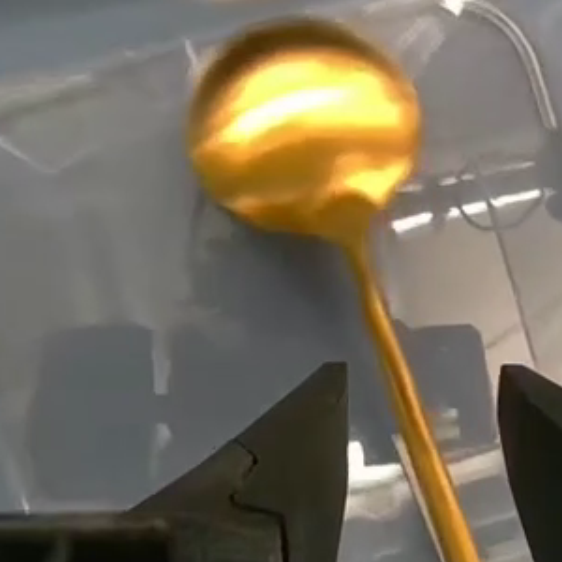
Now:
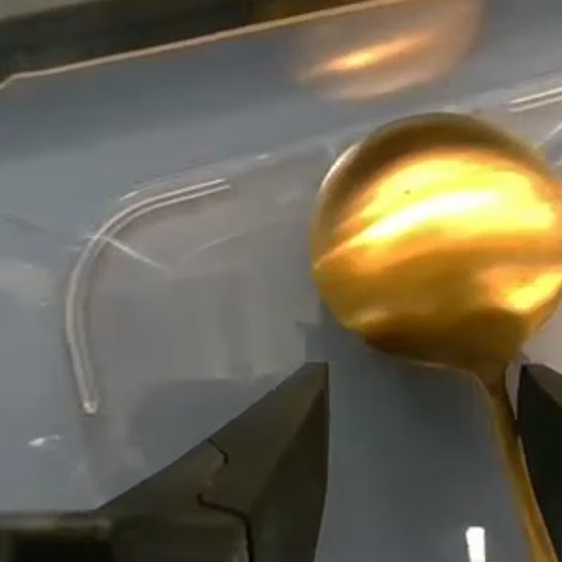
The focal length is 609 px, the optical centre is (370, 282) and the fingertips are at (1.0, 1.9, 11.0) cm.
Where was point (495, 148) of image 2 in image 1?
[351, 50]
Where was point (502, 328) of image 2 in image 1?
[362, 203]
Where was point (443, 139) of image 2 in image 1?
[305, 40]
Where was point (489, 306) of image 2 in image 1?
[348, 190]
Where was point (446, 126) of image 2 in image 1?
[308, 27]
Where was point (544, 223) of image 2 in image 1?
[393, 120]
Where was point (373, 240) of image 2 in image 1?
[245, 130]
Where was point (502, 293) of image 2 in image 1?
[359, 179]
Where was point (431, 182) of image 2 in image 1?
[296, 79]
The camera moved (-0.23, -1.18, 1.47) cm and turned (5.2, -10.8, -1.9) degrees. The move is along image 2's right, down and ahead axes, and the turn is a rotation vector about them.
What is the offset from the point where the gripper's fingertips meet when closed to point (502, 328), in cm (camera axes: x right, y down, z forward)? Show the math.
Match in image 1: (362, 203)
Lens distortion: small
With the camera's turn undone = (362, 203) rotated by (-5.2, 10.8, 1.9) degrees = (479, 260)
Shift in y = 260 - 328 = -68 px
Pixels from centre = 260 - 282 = -22 px
Depth = (focal length * move down - pixels from centre * move ahead) / shift = (609 * (-1.18) - (-22) * 1.47) / (-68) = (-718.62 - (-32.34)) / (-68) = -686.28 / (-68) = 10.1 cm
Right of the camera = (x - centre x) * depth / focal length = (502 - 370) * 10.1 / 609 = 2.2 cm
Down from the camera = (y - centre y) * depth / focal length = (328 - 282) * 10.1 / 609 = 0.8 cm
From the fingertips = (right, down, depth) - fingertips = (2.2, 0.8, 10.1) - (1.0, 1.9, 11.0) = (1.2, -1.1, -0.9) cm
Would closing now pinch that exact spot? maybe
